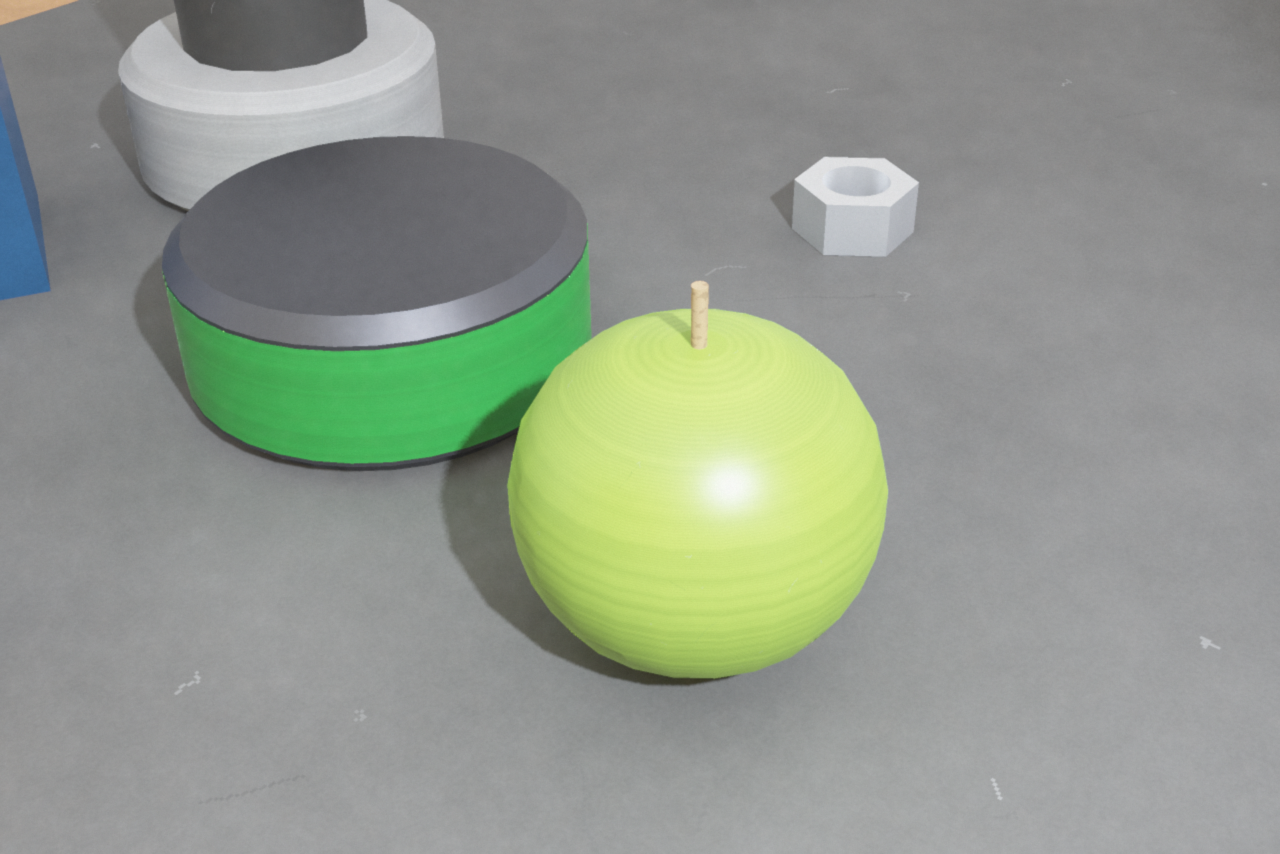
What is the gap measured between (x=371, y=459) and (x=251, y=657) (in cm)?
4.9

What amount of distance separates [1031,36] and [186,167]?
0.264 meters

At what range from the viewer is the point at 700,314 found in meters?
0.218

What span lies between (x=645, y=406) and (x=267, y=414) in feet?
0.319

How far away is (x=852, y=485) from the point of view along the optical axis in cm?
21.9

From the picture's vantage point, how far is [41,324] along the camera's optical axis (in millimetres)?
336

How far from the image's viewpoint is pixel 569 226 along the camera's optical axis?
29.8 centimetres

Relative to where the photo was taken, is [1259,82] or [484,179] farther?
[1259,82]

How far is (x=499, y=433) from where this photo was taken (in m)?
0.290

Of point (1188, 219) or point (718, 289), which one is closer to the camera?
point (718, 289)

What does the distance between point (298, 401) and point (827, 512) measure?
0.111 meters

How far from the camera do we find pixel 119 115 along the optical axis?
42.9 centimetres

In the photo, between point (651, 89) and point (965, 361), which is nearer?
point (965, 361)

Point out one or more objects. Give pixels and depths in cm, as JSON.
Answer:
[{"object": "can", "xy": [378, 299], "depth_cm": 27.4}]

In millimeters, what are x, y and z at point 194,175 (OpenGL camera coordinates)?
(-109, 61, -365)

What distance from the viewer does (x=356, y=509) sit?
0.920ft

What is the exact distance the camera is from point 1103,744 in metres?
0.231

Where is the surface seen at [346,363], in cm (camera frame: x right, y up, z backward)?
(-5.3, 1.1, -27.1)
